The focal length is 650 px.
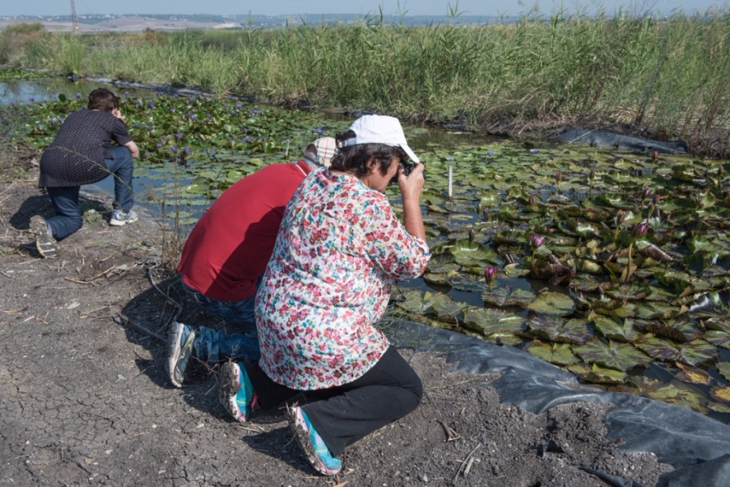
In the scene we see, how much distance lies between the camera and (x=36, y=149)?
256 inches

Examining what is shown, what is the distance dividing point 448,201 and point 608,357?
2358 millimetres

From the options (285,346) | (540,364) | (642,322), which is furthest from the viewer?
(642,322)

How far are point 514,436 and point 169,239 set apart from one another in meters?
2.11

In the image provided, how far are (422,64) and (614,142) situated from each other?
2.95 m

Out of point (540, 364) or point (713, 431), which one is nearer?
point (713, 431)

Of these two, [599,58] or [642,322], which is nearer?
[642,322]

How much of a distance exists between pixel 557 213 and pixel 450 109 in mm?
4545

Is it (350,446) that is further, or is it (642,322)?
(642,322)

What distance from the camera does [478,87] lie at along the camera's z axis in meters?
8.50

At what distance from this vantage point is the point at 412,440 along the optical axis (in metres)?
2.07

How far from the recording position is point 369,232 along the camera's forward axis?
6.23 feet

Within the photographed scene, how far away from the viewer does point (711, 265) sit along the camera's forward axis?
11.7 ft

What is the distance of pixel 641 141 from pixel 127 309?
5.89 metres

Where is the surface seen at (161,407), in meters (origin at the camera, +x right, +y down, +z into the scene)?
(-0.71, 0.58, 2.26)

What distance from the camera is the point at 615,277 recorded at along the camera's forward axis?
3.44 metres

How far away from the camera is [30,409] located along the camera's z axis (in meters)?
2.23

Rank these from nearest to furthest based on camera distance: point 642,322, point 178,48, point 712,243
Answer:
1. point 642,322
2. point 712,243
3. point 178,48

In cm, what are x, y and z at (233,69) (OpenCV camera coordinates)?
(-255, -337, 1251)

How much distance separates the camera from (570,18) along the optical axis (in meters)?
8.33

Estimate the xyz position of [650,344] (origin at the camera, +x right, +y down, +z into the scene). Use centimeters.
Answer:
(127, 45, 287)

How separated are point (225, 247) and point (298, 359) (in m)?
0.62

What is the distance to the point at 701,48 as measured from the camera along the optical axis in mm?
7355
